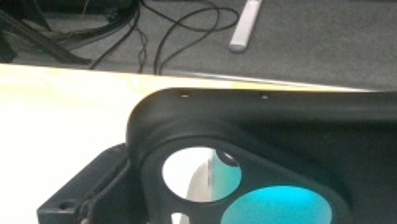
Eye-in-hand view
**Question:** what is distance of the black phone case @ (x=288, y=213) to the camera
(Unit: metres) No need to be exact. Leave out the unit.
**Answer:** 0.08

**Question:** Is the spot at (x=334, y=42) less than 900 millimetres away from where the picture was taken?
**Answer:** No.

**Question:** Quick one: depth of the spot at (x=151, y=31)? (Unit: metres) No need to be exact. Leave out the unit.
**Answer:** 1.62

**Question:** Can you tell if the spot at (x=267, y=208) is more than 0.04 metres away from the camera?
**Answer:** Yes.

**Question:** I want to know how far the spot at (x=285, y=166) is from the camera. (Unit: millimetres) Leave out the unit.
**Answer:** 74

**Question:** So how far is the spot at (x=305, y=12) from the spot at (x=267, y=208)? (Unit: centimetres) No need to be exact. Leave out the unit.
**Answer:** 164

